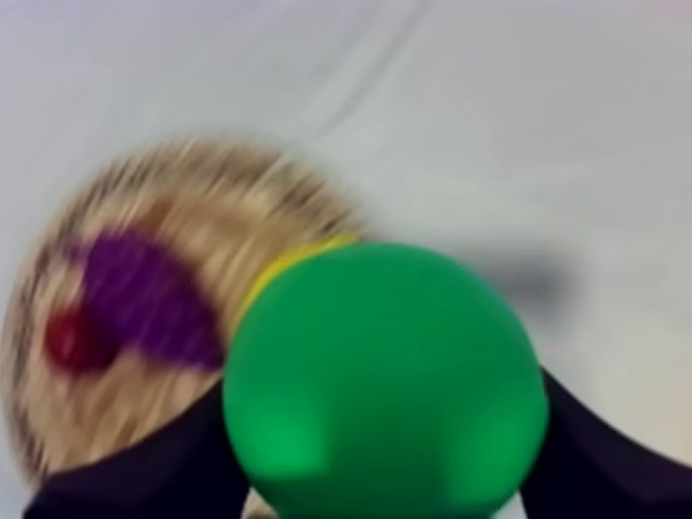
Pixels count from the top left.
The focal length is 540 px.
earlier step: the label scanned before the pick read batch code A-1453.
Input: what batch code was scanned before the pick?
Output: the batch code was A-1453.
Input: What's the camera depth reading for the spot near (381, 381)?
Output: 8.8cm.
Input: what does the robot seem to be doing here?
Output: moving an object with the gripper
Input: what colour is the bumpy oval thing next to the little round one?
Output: it's purple.
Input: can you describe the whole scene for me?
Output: a big, smooth green object is close to the camera between the dark gripper fingers. behind it is a round woven basket with a purple bumpy item, a small red round one and something yellow partly hidden. it all sits over a pale, whitish surface.
